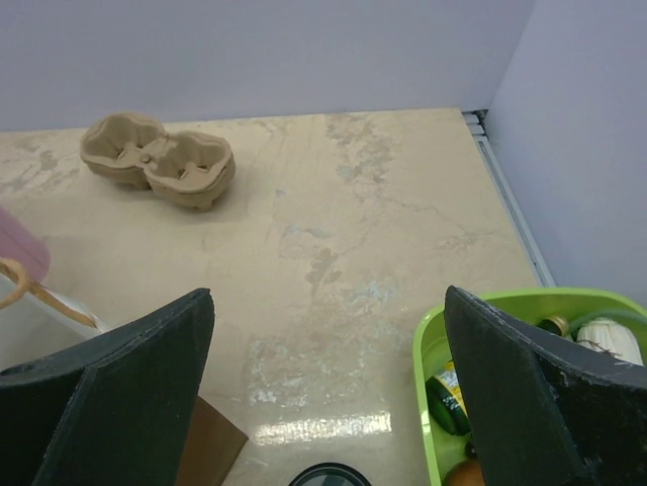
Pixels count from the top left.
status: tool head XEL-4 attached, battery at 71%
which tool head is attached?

XEL-4

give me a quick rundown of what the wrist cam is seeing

Two dark gripper fingers reach in over a worn, cream-colored tabletop with pale walls behind it. A molded cardboard cup carrier sits toward the back left, and a green container holding assorted items is at the lower right. Part of a pink object, something with a tan loop handle, a brown item and a dark round object show along the left and bottom edges.

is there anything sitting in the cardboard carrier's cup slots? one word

No

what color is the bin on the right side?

Bright green

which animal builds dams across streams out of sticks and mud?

The beaver

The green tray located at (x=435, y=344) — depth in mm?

Approximately 463 millimeters.

